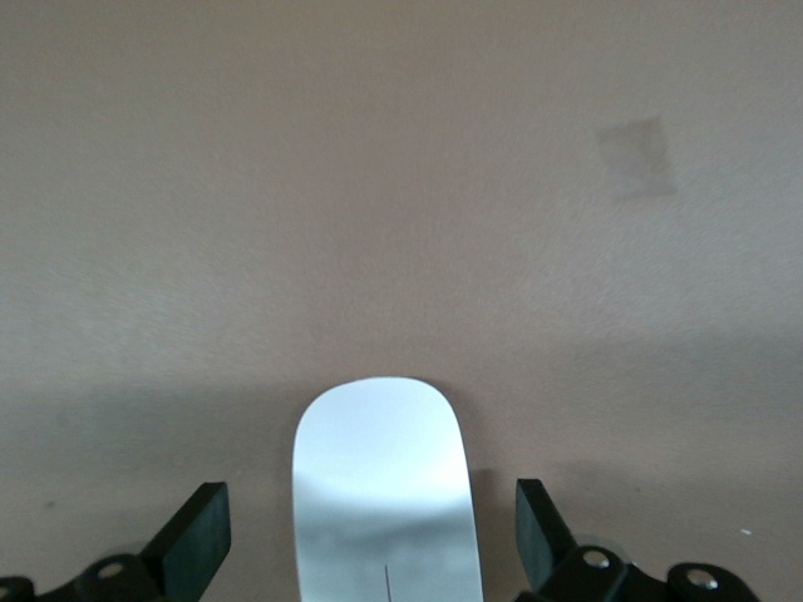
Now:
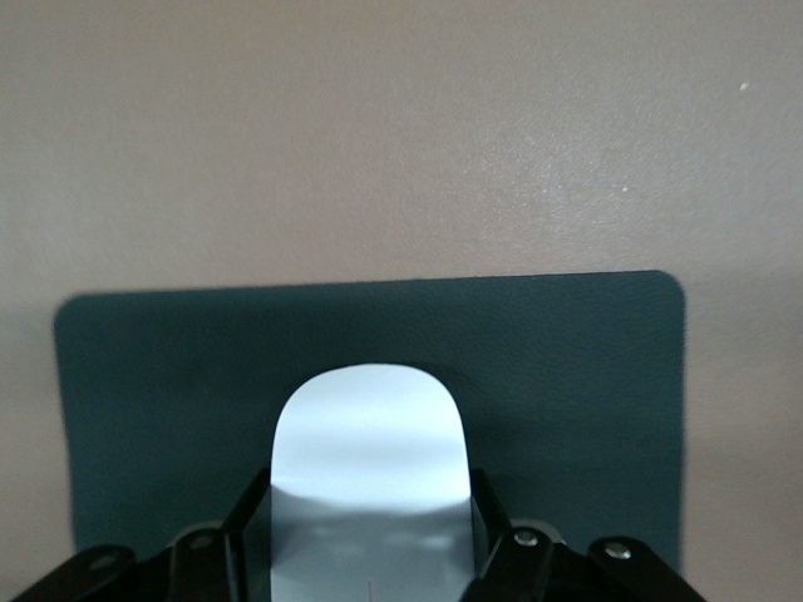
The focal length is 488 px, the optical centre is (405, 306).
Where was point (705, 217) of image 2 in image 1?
out of view
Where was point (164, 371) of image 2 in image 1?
out of view
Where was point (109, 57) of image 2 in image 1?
out of view
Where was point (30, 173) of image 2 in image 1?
out of view
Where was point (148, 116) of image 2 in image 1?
out of view
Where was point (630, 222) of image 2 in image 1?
out of view
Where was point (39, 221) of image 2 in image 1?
out of view
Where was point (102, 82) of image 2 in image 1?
out of view
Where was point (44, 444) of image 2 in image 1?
out of view
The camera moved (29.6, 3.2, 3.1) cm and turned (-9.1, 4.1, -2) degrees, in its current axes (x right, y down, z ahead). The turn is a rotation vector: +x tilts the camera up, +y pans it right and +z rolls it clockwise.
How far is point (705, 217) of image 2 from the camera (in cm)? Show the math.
Match in image 1: out of view, so can't triangulate
Depth ≈ 16.0 cm
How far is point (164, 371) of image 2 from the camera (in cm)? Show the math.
Match in image 1: out of view, so can't triangulate
Depth ≈ 16.0 cm
